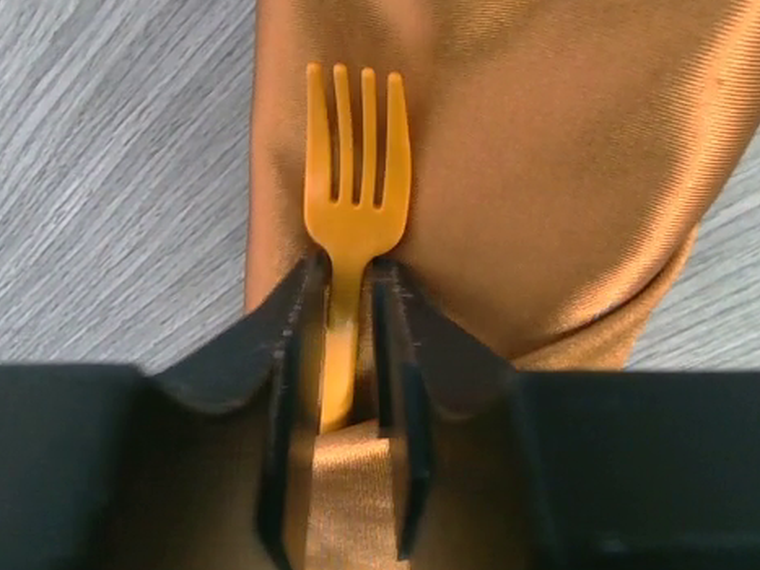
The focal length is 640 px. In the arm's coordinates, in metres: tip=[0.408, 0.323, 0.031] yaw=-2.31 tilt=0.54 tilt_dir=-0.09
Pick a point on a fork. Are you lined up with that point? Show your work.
Fork: pixel (357, 227)
Going straight down, the gripper lands at: (350, 279)
Error right in the picture ≈ 0.003 m
Error up in the picture ≈ 0.018 m
Picture right, in the arm's axes = (cos(yaw), sin(yaw)) = (cos(-2.31), sin(-2.31)) = (-0.674, -0.739)
Picture up, in the arm's axes = (-sin(yaw), cos(yaw)) = (0.739, -0.674)
Move = error right × picture right + error up × picture up = 0.003 × (-0.674, -0.739) + 0.018 × (0.739, -0.674) = (0.011, -0.014) m
Target = tip + move = (0.408, 0.323) + (0.011, -0.014) = (0.419, 0.309) m
Length of the move = √(0.011² + (-0.014)²) = 0.018 m
Lined up (within 0.02 m)? 0.018 < 0.02, so yes
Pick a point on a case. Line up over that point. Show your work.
Case: pixel (555, 57)
Going straight down, the gripper lands at: (350, 279)
Error right in the picture ≈ 0.039 m
Error up in the picture ≈ 0.056 m
Picture right, in the arm's axes = (cos(yaw), sin(yaw)) = (cos(-2.31), sin(-2.31)) = (-0.674, -0.739)
Picture up, in the arm's axes = (-sin(yaw), cos(yaw)) = (0.739, -0.674)
Move = error right × picture right + error up × picture up = 0.039 × (-0.674, -0.739) + 0.056 × (0.739, -0.674) = (0.015, -0.067) m
Target = tip + move = (0.408, 0.323) + (0.015, -0.067) = (0.423, 0.256) m
Length of the move = √(0.015² + (-0.067)²) = 0.069 m
Lined up to begin with (within 0.02 m)? 0.069 ≥ 0.02, so no
